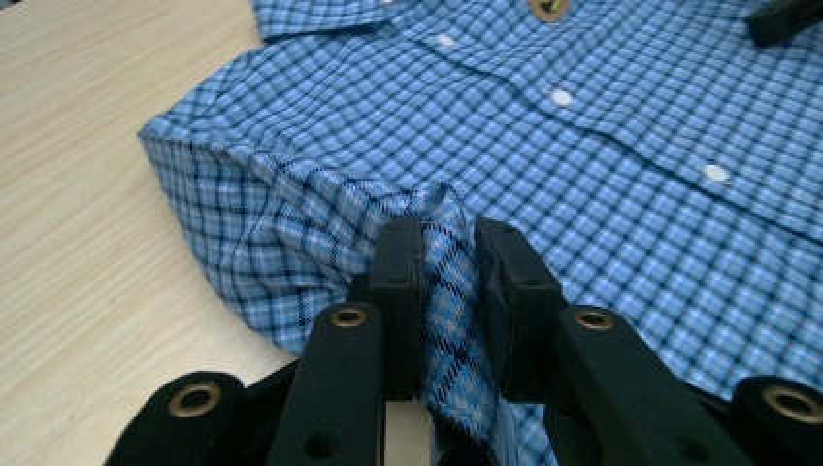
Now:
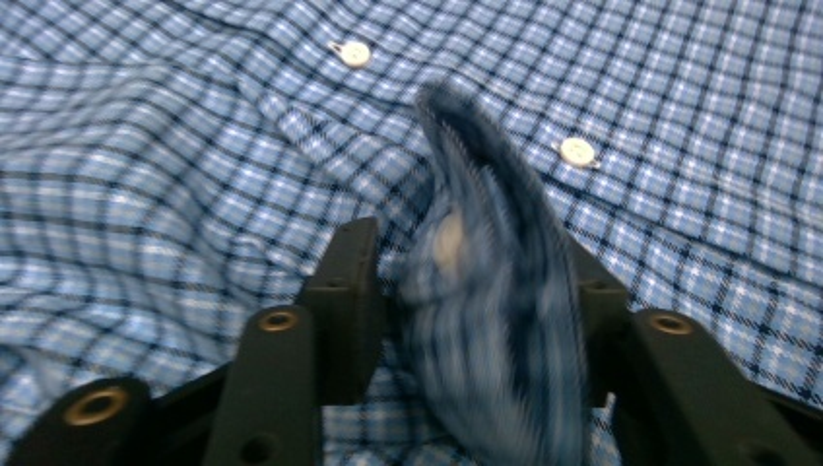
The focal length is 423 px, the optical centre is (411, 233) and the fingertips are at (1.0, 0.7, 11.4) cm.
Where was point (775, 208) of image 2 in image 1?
out of view
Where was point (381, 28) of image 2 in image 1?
[577, 85]
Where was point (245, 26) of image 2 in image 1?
[491, 73]
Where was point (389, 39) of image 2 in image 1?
[582, 93]
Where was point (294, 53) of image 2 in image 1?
[522, 93]
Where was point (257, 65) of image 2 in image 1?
[497, 96]
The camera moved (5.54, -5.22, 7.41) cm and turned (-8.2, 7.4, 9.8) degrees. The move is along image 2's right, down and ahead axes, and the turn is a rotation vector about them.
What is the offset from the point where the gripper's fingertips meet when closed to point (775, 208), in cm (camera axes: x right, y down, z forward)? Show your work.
Same point in image 1: out of view, so can't triangulate
Depth by eye ≈ 11.9 cm
Right of the camera ≈ 10.4 cm
Down from the camera ≈ -0.7 cm
Offset = (right, down, depth) − fingertips = (10.4, -0.7, 11.9) − (1.0, 0.7, 11.4) = (9.4, -1.4, 0.5) cm
Between the fingers? no
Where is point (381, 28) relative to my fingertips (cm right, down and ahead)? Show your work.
Same point in image 1: (577, 85)
Lens distortion: small
Corrected for the turn = (577, 85) rotated by (8.2, -7.4, -9.8) degrees = (493, -2)
Parallax in x = 493 − 381 = 112 px
Pixels from centre = 493 − 411 = 82 px
Depth = (focal length × move right − pixels from centre × move ahead) / parallax = (423 × 5.54 − 82 × 7.41) / 112 = (2343.42 − 607.62) / 112 = 1735.8 / 112 = 15.5 cm
Right of the camera = (x − centre x) × depth / focal length = (381 − 411) × 15.5 / 423 = -1.1 cm
Down from the camera = (y − centre y) × depth / focal length = (28 − 233) × 15.5 / 423 = -7.5 cm
Offset = (right, down, depth) − fingertips = (-1.1, -7.5, 15.5) − (1.0, 0.7, 11.4) = (-2.1, -8.2, 4.1) cm
Between the fingers? no
